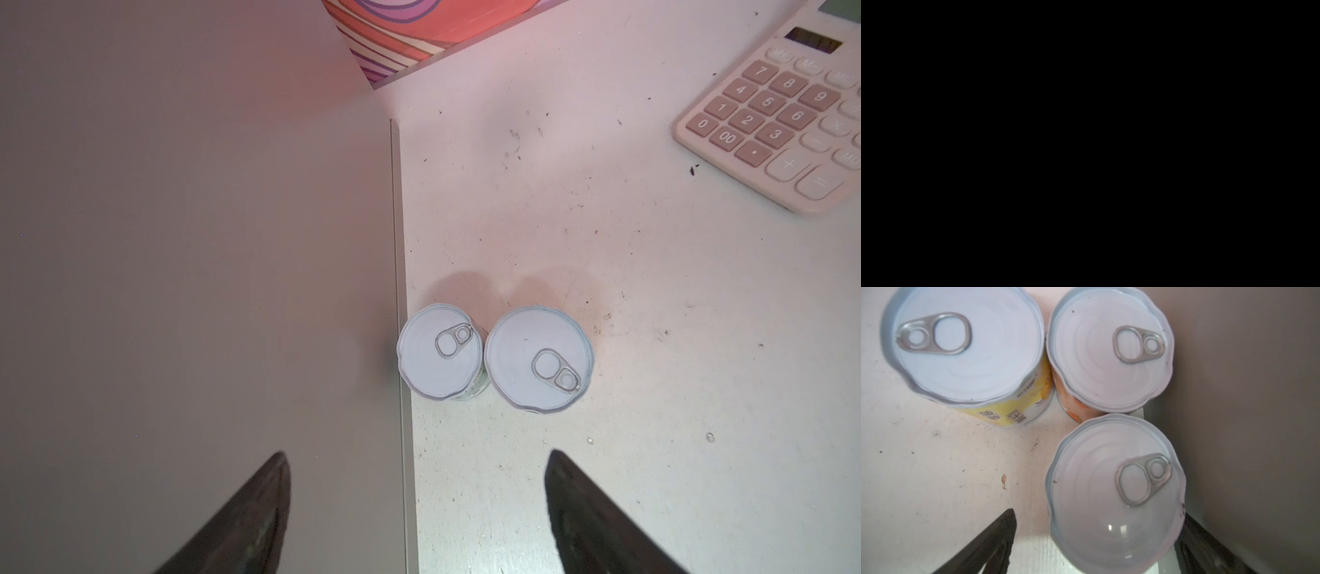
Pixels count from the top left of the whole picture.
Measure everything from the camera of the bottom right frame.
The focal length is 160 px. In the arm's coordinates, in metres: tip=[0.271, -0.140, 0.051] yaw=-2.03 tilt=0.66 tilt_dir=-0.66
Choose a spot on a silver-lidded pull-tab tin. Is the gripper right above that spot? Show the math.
Silver-lidded pull-tab tin: pixel (1114, 485)
Spot straight below the gripper: (1090, 520)
Gap right in the picture ≈ 0.009 m
Gap up in the picture ≈ 0.021 m
Picture right, in the arm's axes = (cos(yaw), sin(yaw)) = (cos(-2.03), sin(-2.03)) = (-0.443, -0.896)
Picture up, in the arm's axes = (-sin(yaw), cos(yaw)) = (0.896, -0.443)
Move = gap right × picture right + gap up × picture up = 0.009 × (-0.443, -0.896) + 0.021 × (0.896, -0.443) = (0.015, -0.017) m
Target = tip + move = (0.271, -0.140) + (0.015, -0.017) = (0.286, -0.157) m
Length of the move = √(0.015² + (-0.017)²) = 0.023 m
Lined up (within 0.02 m)? 0.023 ≥ 0.02, so no
